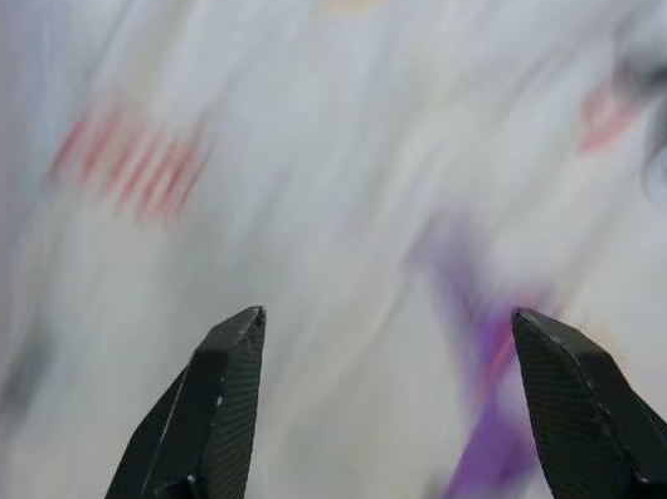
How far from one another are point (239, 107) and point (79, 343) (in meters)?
0.152

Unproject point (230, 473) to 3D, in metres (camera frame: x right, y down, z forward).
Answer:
(-0.017, 0.036, 0.082)

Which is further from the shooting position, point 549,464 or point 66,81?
point 66,81

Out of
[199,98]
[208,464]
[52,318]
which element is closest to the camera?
[208,464]

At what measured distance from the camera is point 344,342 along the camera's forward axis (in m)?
0.237

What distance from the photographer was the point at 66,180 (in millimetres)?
270

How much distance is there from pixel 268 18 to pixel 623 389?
12.78 inches

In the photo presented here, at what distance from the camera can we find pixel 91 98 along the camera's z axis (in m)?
0.288

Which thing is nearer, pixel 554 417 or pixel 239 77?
pixel 554 417

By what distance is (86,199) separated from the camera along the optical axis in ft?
0.862

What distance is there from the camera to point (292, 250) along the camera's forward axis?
0.255 meters

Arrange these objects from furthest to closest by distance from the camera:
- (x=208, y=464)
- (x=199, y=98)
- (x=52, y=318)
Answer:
(x=199, y=98) → (x=52, y=318) → (x=208, y=464)

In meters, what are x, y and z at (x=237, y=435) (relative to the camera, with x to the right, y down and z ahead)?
(-0.016, 0.032, 0.088)

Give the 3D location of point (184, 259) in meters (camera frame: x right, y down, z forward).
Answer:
(-0.072, 0.005, 0.252)

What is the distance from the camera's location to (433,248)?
277mm

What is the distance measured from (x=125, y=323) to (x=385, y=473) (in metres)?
0.137

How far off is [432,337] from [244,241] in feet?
0.339

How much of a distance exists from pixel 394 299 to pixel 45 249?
6.89 inches

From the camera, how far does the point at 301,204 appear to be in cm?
27.1

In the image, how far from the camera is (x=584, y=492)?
79 millimetres

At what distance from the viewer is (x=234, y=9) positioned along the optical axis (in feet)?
1.096

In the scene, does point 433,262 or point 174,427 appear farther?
point 433,262

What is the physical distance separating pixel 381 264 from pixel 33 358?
0.560ft
